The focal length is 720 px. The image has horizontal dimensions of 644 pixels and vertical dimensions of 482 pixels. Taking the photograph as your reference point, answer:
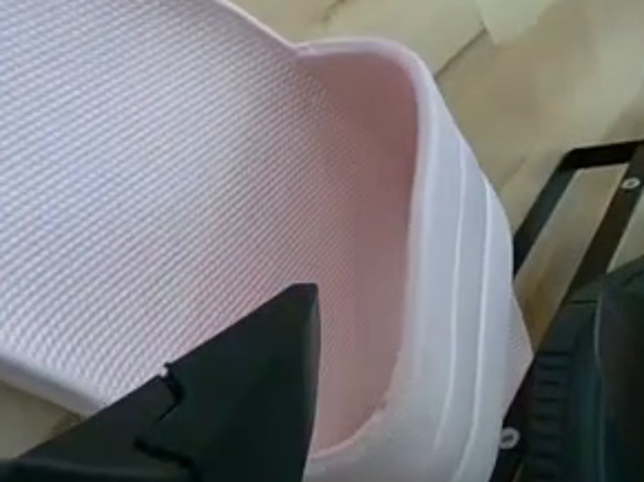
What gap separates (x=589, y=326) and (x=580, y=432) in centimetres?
3.2

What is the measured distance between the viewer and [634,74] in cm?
39.5

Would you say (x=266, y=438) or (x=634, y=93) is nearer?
(x=266, y=438)

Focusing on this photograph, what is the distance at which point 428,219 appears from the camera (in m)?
0.137

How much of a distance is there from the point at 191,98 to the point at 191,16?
19mm

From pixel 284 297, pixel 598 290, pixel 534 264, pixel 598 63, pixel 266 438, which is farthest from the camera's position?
pixel 598 63

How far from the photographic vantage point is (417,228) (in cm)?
13.5

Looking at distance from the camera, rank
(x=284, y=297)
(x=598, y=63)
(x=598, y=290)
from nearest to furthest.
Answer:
(x=284, y=297) → (x=598, y=290) → (x=598, y=63)

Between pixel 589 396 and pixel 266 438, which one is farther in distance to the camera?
pixel 589 396

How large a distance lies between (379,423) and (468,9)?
198 mm

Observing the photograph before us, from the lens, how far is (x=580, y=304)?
0.203m

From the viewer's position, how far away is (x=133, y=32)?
153mm

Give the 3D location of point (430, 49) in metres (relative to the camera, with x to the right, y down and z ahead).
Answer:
(0.040, -0.070, 0.254)

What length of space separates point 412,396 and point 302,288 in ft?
0.123

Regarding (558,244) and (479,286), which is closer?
(479,286)

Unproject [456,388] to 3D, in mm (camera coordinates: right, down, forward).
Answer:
(28, 30, 148)

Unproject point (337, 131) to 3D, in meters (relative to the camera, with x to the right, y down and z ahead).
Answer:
(0.004, -0.027, 0.177)

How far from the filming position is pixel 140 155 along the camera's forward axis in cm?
15.2

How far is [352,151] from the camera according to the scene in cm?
17.7

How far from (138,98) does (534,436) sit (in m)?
0.126

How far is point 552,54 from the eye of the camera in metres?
0.323

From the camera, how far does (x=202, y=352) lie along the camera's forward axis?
83 mm

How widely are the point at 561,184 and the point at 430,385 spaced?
0.194 metres
